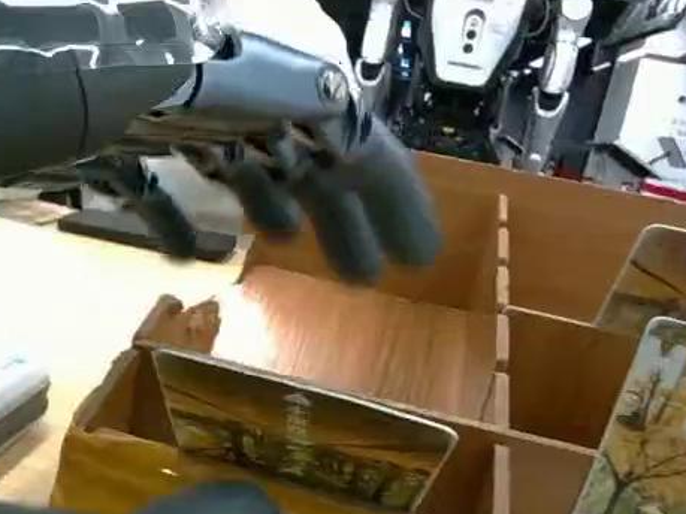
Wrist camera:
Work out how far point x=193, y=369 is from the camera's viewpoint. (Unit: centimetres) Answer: 11.1 cm.
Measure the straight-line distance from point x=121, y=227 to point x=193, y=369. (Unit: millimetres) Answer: 515 mm.
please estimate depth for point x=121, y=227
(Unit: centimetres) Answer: 59.0 cm.
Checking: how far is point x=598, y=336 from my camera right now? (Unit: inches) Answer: 7.8 in.
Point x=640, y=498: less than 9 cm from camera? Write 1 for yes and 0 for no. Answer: 0
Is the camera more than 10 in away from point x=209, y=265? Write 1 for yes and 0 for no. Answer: 1
